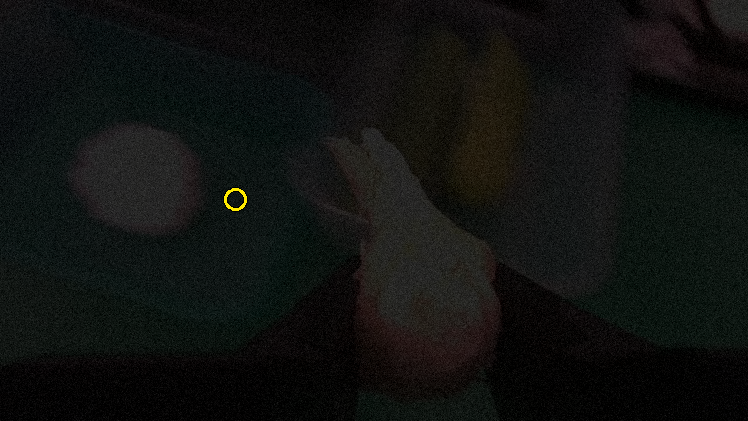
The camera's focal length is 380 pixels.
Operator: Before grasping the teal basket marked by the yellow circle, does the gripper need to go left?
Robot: Yes.
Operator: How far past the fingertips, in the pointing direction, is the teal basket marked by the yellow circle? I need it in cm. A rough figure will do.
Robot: 13
